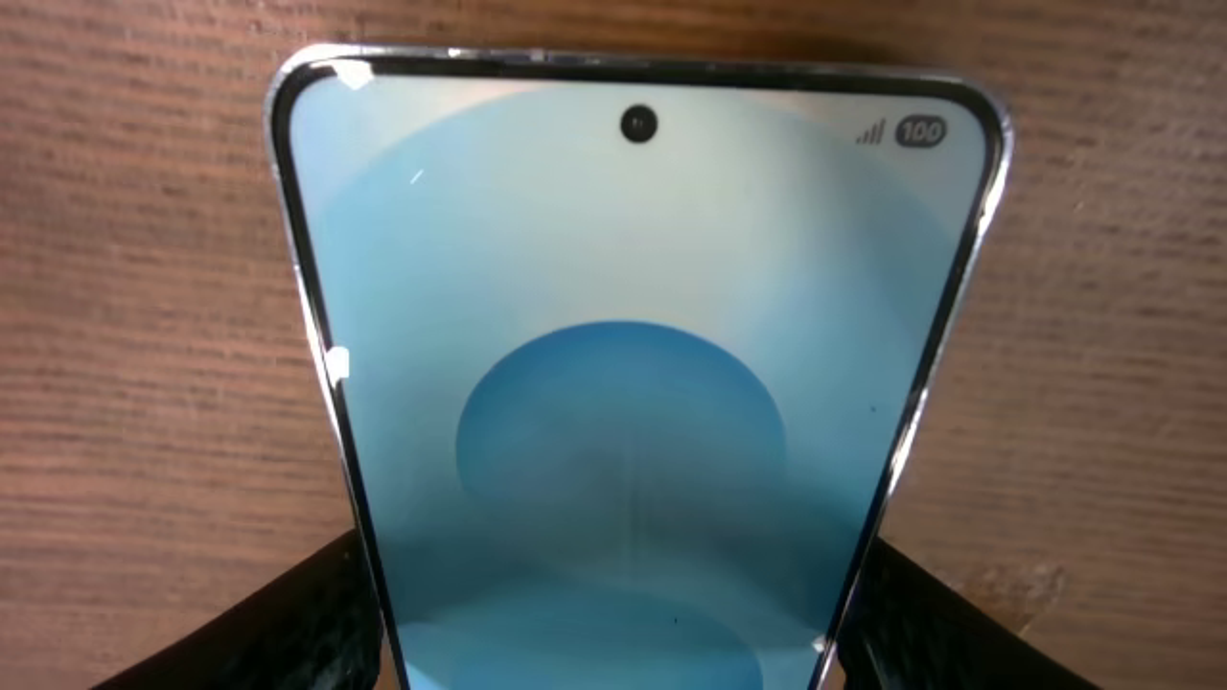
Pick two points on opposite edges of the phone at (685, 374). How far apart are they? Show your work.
Real size ≈ 7.1 cm
Edges: (316, 365), (927, 381)
Apparent size = √((927 - 316)² + (381 - 365)²) = 611 px
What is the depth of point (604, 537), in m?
0.082
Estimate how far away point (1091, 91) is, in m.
0.065
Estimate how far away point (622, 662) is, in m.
0.094
